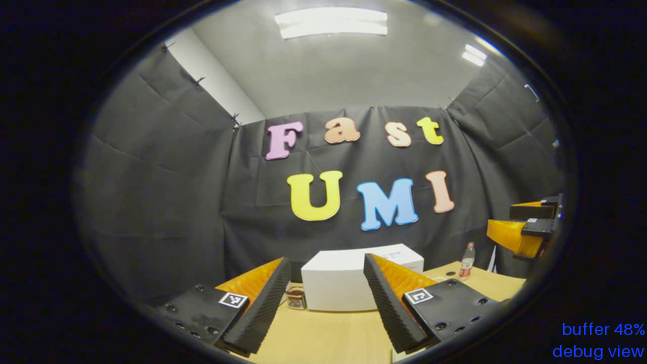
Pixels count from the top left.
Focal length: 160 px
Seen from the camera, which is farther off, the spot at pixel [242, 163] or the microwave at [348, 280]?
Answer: The spot at pixel [242, 163].
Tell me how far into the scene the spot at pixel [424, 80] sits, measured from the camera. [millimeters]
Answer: 1635 millimetres.
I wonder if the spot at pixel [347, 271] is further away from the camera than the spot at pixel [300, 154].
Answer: No.
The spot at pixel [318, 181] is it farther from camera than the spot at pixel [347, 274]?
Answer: Yes.
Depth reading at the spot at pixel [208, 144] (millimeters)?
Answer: 920 millimetres.
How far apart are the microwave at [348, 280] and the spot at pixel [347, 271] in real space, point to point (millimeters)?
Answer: 46 millimetres.
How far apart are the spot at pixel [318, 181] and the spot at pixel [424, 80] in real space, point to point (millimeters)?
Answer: 2507 millimetres.
